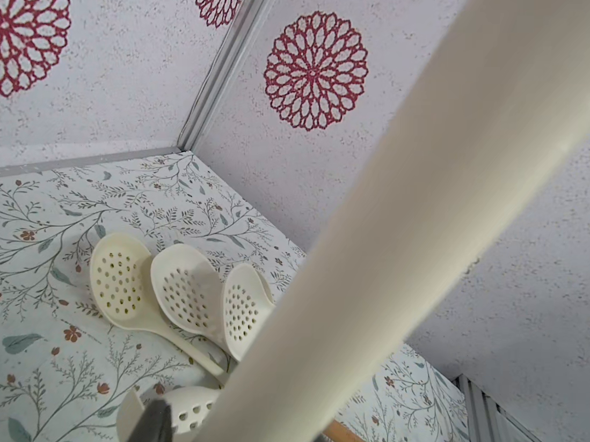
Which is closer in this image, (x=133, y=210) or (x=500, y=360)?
(x=133, y=210)

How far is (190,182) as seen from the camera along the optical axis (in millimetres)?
675

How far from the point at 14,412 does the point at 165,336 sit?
6.09 inches

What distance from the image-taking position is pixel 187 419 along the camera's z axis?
0.325 meters

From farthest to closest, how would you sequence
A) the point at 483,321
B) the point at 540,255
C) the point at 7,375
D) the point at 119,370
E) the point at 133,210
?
the point at 483,321 → the point at 540,255 → the point at 133,210 → the point at 119,370 → the point at 7,375

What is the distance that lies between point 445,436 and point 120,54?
2.406 ft

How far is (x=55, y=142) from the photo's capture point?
50.2 centimetres

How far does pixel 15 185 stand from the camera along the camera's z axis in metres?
0.406

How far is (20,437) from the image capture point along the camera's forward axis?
24.4cm

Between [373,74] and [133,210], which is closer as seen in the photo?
[133,210]

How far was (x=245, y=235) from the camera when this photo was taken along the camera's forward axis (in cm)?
65.5

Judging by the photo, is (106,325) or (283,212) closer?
(106,325)

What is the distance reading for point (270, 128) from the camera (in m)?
0.775

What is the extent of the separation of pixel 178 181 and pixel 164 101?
159 mm

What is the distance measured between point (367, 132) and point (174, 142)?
0.416 meters

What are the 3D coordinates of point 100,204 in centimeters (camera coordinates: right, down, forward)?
(-28.1, -2.3, 47.7)

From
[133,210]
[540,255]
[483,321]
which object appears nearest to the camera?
[133,210]

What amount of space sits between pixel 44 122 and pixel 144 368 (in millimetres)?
363

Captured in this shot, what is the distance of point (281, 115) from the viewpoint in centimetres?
76.1

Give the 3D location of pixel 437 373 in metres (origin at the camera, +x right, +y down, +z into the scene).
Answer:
(0.251, 0.262, 0.719)

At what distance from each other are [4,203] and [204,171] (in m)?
0.401

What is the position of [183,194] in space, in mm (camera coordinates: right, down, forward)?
(-206, -46, 631)

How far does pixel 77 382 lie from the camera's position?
296 millimetres
